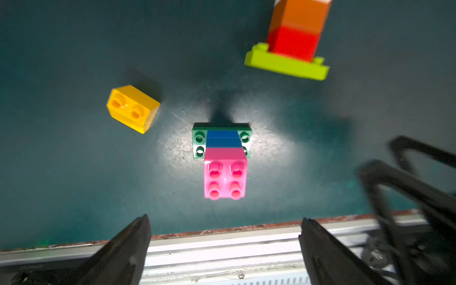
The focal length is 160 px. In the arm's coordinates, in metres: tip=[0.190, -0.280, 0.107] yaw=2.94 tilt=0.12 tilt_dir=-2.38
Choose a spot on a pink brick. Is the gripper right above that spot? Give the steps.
Pink brick: at (225, 161)
Where the gripper would land: (223, 189)
Offset right in the image ≈ 0.002 m
Offset up in the image ≈ 0.023 m
Image right, in the arm's axes = (cos(yaw), sin(yaw)) = (cos(2.94), sin(2.94)) = (-0.980, 0.200)
Image up, in the arm's axes = (-sin(yaw), cos(yaw)) = (-0.200, -0.980)
Move = offset right * image right + offset up * image up = 0.002 * (-0.980, 0.200) + 0.023 * (-0.200, -0.980) = (-0.007, -0.022) m
New position = tip + move = (0.190, -0.280) + (-0.007, -0.022) = (0.183, -0.302) m
Length of the move = sqrt((-0.007)^2 + (-0.022)^2) = 0.023 m
Lined up (within 0.02 m)? 0.023 >= 0.02, so no
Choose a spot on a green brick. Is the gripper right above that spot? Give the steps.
Green brick: at (198, 131)
Where the gripper would land: (223, 189)
Offset right in the image ≈ -0.022 m
Offset up in the image ≈ 0.029 m
Image right, in the arm's axes = (cos(yaw), sin(yaw)) = (cos(2.94), sin(2.94)) = (-0.980, 0.200)
Image up, in the arm's axes = (-sin(yaw), cos(yaw)) = (-0.200, -0.980)
Move = offset right * image right + offset up * image up = -0.022 * (-0.980, 0.200) + 0.029 * (-0.200, -0.980) = (0.016, -0.033) m
New position = tip + move = (0.190, -0.280) + (0.016, -0.033) = (0.206, -0.313) m
Length of the move = sqrt(0.016^2 + (-0.033)^2) = 0.037 m
Lined up (within 0.02 m)? 0.037 >= 0.02, so no
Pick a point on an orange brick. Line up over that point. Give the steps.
Orange brick: at (303, 15)
Where the gripper would land: (223, 189)
Offset right in the image ≈ 0.061 m
Offset up in the image ≈ 0.119 m
Image right, in the arm's axes = (cos(yaw), sin(yaw)) = (cos(2.94), sin(2.94)) = (-0.980, 0.200)
Image up, in the arm's axes = (-sin(yaw), cos(yaw)) = (-0.200, -0.980)
Move = offset right * image right + offset up * image up = 0.061 * (-0.980, 0.200) + 0.119 * (-0.200, -0.980) = (-0.084, -0.104) m
New position = tip + move = (0.190, -0.280) + (-0.084, -0.104) = (0.106, -0.384) m
Length of the move = sqrt((-0.084)^2 + (-0.104)^2) = 0.134 m
Already lined up (within 0.02 m)? 0.134 >= 0.02, so no
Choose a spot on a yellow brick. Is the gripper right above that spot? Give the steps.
Yellow brick: at (132, 107)
Where the gripper would land: (223, 189)
Offset right in the image ≈ -0.076 m
Offset up in the image ≈ 0.056 m
Image right, in the arm's axes = (cos(yaw), sin(yaw)) = (cos(2.94), sin(2.94)) = (-0.980, 0.200)
Image up, in the arm's axes = (-sin(yaw), cos(yaw)) = (-0.200, -0.980)
Move = offset right * image right + offset up * image up = -0.076 * (-0.980, 0.200) + 0.056 * (-0.200, -0.980) = (0.063, -0.070) m
New position = tip + move = (0.190, -0.280) + (0.063, -0.070) = (0.253, -0.350) m
Length of the move = sqrt(0.063^2 + (-0.070)^2) = 0.094 m
Lined up (within 0.02 m)? 0.094 >= 0.02, so no
